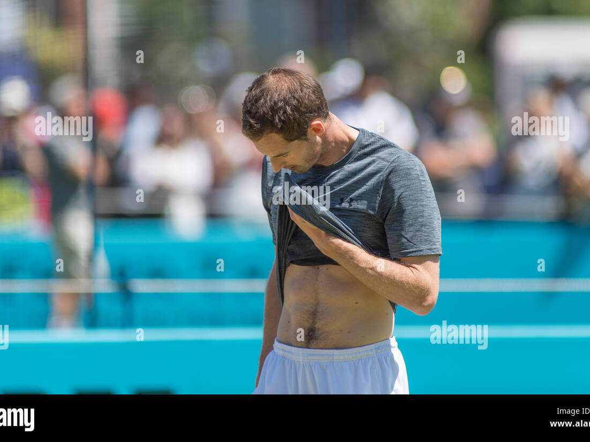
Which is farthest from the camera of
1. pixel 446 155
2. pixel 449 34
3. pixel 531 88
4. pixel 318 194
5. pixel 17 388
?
pixel 449 34

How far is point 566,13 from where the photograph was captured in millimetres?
45221

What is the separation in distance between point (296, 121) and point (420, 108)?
14686mm

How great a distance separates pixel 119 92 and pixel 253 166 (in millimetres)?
1676

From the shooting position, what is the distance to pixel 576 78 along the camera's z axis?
64.9 feet

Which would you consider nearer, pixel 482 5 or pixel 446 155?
pixel 446 155

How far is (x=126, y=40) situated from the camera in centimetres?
1365

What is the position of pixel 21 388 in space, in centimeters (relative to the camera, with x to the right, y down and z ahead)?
(-175, 107, 1022)

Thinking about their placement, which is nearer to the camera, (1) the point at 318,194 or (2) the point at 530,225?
(1) the point at 318,194

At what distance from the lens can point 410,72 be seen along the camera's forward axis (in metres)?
46.3

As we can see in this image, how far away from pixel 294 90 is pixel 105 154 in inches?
409

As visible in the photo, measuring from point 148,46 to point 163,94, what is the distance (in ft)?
4.12

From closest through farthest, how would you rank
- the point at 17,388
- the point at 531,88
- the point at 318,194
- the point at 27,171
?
the point at 318,194 → the point at 17,388 → the point at 27,171 → the point at 531,88

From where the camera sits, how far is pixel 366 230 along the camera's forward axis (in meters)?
5.12

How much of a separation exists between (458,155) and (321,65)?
27.8 ft

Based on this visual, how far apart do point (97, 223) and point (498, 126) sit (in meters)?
12.7

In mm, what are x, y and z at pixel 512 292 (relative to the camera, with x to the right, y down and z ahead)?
(1506, 497, 11065)

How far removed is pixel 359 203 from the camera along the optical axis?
5.06 meters

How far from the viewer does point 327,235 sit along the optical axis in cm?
483

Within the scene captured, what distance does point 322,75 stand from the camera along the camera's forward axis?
693 inches

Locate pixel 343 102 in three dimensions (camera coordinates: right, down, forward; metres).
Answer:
(0.45, -1.12, 15.04)

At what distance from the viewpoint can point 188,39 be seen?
725 inches

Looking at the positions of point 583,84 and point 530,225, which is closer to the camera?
point 530,225
